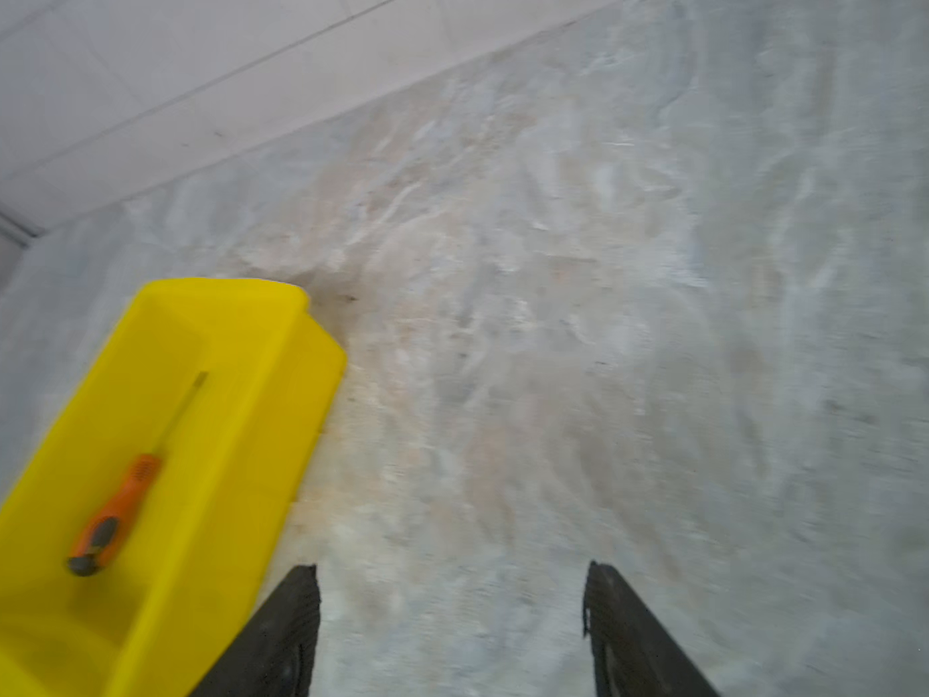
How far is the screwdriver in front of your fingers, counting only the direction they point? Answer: 17.6cm
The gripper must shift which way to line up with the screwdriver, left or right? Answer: left
